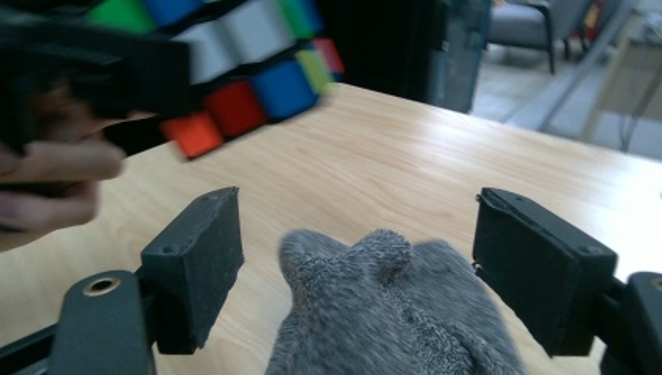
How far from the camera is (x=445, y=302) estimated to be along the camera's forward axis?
0.21m

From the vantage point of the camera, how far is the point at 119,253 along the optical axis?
0.988 ft

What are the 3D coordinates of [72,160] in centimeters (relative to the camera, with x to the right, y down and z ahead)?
(-11.5, -1.2, 15.0)

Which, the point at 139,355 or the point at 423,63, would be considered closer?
the point at 139,355

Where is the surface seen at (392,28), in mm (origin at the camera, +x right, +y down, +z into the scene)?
(236, -596, 1274)

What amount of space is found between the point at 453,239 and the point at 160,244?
0.28m

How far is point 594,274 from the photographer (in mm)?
65

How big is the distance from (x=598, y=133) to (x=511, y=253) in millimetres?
1757

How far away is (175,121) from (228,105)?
16 millimetres

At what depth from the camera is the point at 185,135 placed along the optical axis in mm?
103

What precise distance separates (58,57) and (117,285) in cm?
6.8

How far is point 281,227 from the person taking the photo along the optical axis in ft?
1.06

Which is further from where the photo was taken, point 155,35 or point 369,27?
point 369,27

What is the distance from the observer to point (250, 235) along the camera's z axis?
31.6 cm

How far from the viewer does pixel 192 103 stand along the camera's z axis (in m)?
0.10

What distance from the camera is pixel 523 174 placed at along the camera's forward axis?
38.1cm

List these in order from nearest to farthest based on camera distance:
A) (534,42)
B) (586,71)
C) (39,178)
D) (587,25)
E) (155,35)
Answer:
1. (155,35)
2. (39,178)
3. (586,71)
4. (534,42)
5. (587,25)
